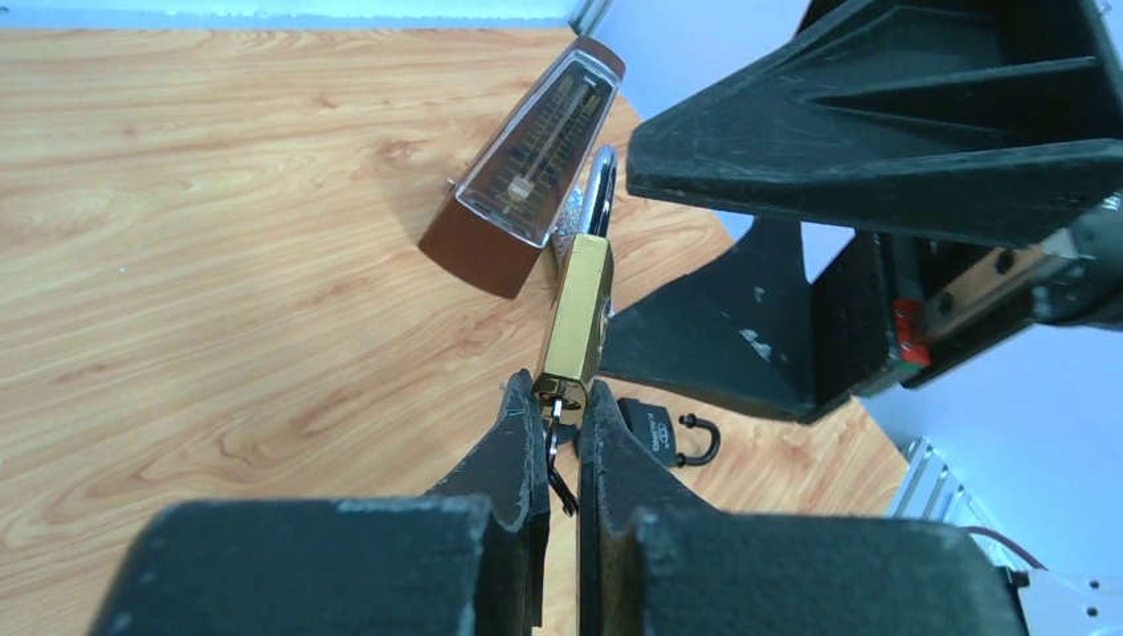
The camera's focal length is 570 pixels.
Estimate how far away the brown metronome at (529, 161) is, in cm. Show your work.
Real span ≈ 20.8 cm
Endpoints: (462, 279), (599, 43)
Span in the image = √((599 - 462)² + (279 - 43)²) = 273 px
Depth = focal length · real span / span in the image = 570 · 20.8 / 273 = 43.4 cm
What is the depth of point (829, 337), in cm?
18.3
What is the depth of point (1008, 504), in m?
0.677
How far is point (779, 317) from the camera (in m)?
0.195
